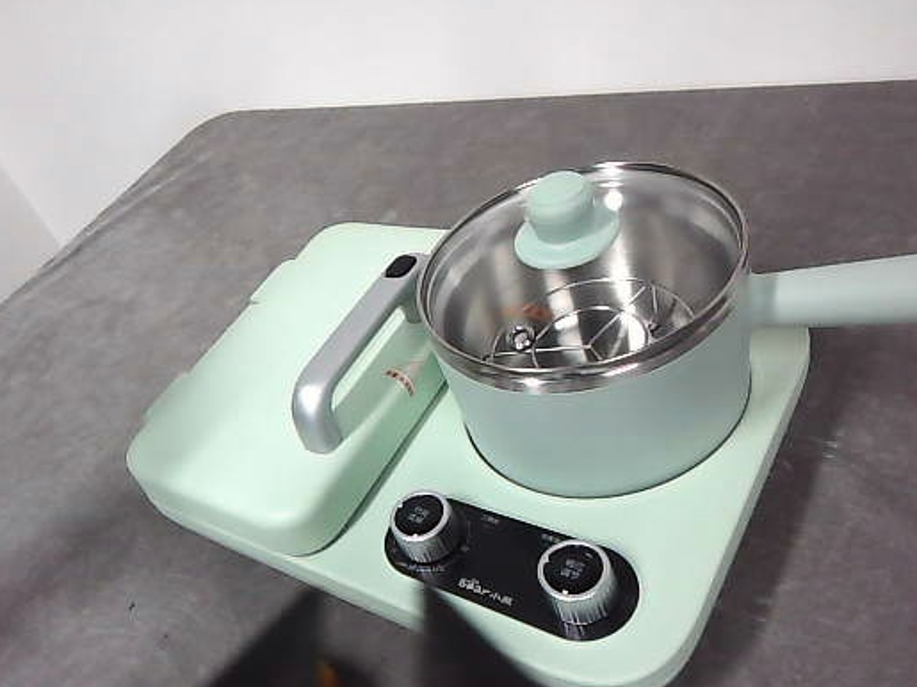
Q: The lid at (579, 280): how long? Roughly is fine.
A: About 15 cm
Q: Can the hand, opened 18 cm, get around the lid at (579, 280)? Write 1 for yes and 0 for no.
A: 1
